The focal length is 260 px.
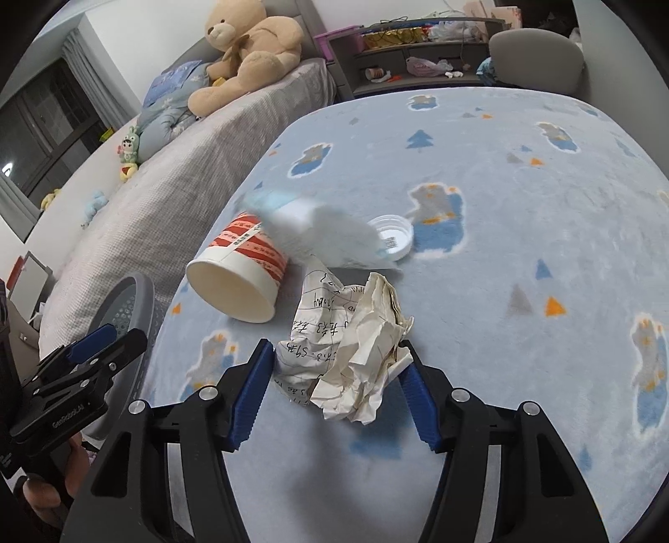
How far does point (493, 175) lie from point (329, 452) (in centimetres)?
26.2

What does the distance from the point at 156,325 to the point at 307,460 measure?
23.8 cm

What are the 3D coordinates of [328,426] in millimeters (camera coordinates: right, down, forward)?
(-4, 86, 132)

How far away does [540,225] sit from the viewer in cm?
15.1

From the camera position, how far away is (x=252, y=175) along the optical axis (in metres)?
0.37

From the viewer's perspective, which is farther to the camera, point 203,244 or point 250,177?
point 250,177

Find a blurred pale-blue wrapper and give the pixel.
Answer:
(318, 238)

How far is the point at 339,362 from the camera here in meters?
0.10

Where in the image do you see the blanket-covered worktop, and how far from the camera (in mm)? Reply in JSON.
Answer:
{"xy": [523, 234], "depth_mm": 154}

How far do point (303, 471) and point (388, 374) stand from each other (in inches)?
3.48

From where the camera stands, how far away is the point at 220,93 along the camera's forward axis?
92.8cm

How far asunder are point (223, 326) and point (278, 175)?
22.2 cm

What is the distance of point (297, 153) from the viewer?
0.35m

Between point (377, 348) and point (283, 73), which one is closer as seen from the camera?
point (377, 348)

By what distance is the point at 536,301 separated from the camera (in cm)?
12.5

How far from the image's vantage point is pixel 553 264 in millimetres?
131

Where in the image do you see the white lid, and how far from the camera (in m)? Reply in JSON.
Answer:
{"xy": [395, 238], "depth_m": 0.193}

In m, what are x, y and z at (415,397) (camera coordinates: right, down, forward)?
(0.029, 0.043, 0.084)

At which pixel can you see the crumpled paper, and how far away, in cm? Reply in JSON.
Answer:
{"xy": [356, 347], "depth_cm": 10.1}

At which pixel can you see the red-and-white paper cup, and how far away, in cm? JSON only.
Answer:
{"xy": [243, 267], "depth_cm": 15.0}

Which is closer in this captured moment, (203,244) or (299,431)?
(299,431)

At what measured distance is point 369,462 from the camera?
0.11 meters
